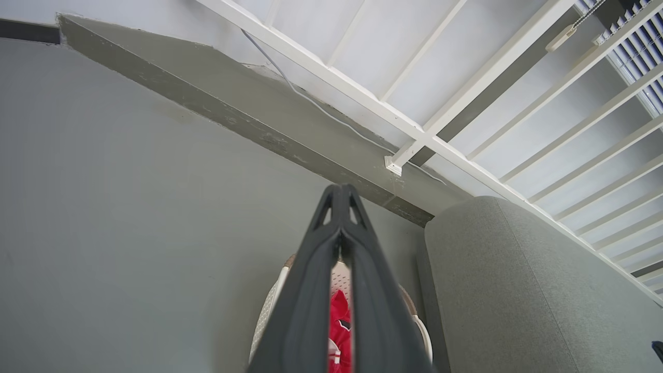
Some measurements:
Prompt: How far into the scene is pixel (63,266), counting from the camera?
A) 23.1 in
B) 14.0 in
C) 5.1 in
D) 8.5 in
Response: B) 14.0 in

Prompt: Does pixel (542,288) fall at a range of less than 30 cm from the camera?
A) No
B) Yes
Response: A) No

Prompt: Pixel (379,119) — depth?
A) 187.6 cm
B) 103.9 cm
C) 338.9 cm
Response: B) 103.9 cm

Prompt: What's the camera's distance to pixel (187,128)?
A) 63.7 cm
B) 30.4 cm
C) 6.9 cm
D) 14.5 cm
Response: A) 63.7 cm

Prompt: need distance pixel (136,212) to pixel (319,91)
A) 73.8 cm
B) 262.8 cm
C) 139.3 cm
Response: A) 73.8 cm

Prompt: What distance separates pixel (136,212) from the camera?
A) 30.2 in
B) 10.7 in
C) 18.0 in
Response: C) 18.0 in

